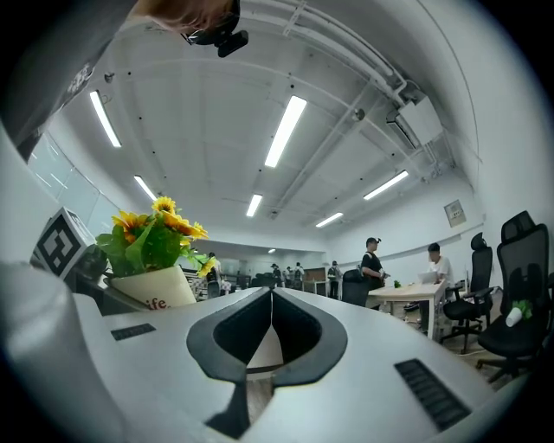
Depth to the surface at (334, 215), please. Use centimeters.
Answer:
400.1 cm
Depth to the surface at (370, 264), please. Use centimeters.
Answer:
187.7 cm
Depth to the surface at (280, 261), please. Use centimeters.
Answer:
607.6 cm
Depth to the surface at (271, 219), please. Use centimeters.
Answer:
557.9 cm
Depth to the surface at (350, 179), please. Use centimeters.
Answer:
330.4 cm
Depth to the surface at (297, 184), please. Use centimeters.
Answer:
364.4 cm
